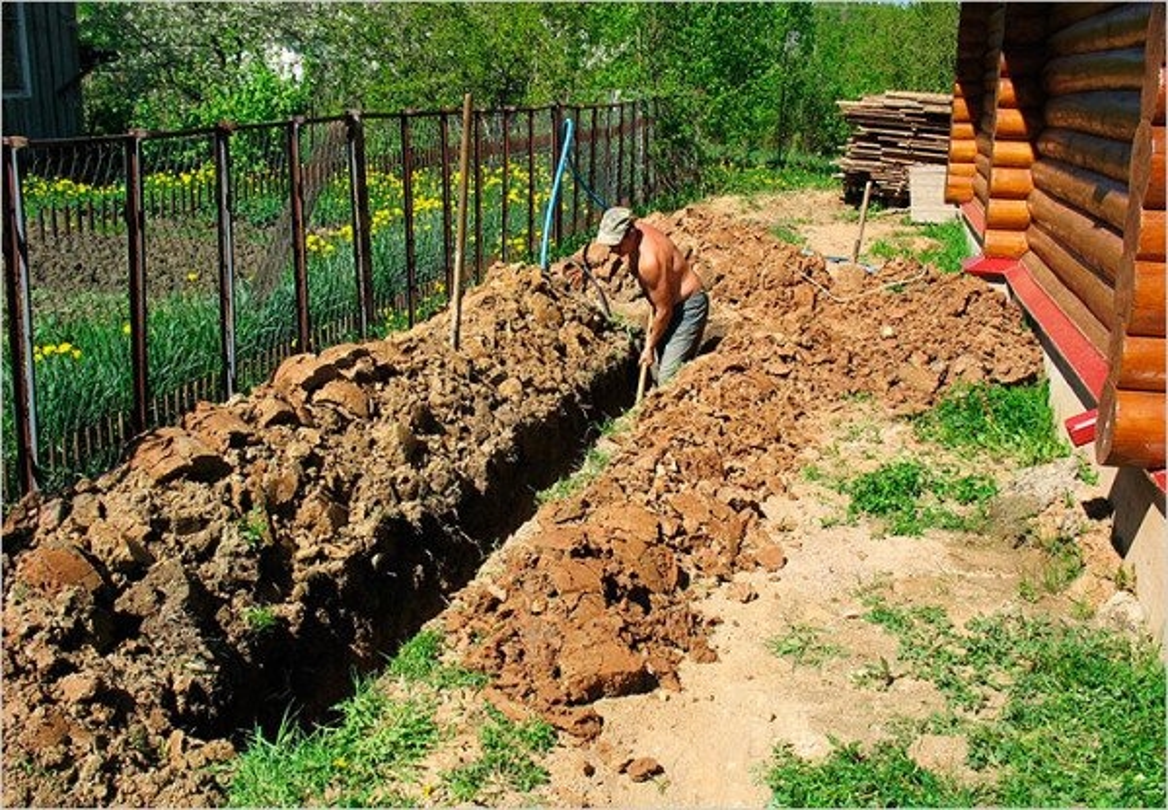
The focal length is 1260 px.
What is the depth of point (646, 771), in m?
4.67
